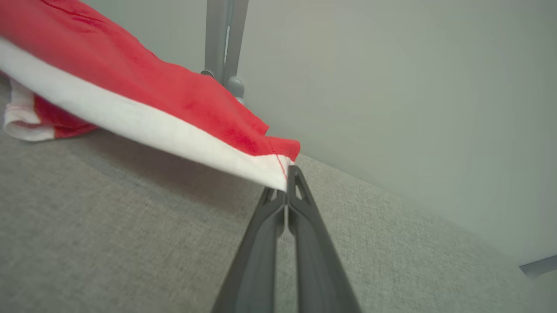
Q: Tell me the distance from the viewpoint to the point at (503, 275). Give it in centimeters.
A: 17.5 centimetres.
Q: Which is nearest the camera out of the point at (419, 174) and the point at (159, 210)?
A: The point at (159, 210).
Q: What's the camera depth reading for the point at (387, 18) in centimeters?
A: 30.8 centimetres.
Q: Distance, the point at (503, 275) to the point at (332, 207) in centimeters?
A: 17.1 centimetres.
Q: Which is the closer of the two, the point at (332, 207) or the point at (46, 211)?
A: The point at (46, 211).
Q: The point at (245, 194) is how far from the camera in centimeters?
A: 14.1 centimetres.
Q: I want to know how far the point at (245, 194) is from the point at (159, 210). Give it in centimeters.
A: 5.0 centimetres.
